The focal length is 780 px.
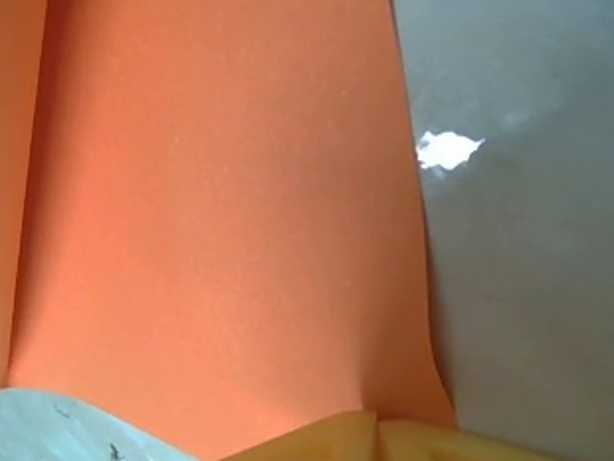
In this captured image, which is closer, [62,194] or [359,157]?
[359,157]

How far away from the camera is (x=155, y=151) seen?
0.289 feet

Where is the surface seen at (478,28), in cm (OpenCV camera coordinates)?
(1.3, -1.6, 5.9)

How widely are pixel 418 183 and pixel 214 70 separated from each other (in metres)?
0.023

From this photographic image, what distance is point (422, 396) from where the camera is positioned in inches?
3.26

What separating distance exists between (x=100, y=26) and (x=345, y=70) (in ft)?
0.100

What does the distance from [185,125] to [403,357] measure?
0.033 meters

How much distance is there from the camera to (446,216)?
7.1 centimetres

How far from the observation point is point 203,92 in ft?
0.259

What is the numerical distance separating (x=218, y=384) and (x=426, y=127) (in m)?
0.053

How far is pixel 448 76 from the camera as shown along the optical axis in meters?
0.063

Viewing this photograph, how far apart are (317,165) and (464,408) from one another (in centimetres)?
3.0

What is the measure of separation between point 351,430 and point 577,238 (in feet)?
0.114

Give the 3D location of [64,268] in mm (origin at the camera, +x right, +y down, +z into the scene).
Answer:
(-33, 5, 113)

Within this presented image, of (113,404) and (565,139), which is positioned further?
(113,404)

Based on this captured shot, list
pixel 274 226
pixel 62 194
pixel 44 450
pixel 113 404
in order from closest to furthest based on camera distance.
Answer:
pixel 274 226 → pixel 62 194 → pixel 113 404 → pixel 44 450

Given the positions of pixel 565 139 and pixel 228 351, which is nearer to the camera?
pixel 565 139

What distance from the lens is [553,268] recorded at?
6.6 centimetres

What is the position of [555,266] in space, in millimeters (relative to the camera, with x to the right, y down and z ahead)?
(21, 3, 66)

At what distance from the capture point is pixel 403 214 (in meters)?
0.072

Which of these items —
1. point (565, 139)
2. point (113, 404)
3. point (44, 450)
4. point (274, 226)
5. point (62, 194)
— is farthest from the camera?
point (44, 450)

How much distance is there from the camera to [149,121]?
86 mm

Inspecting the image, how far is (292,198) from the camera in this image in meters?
0.079
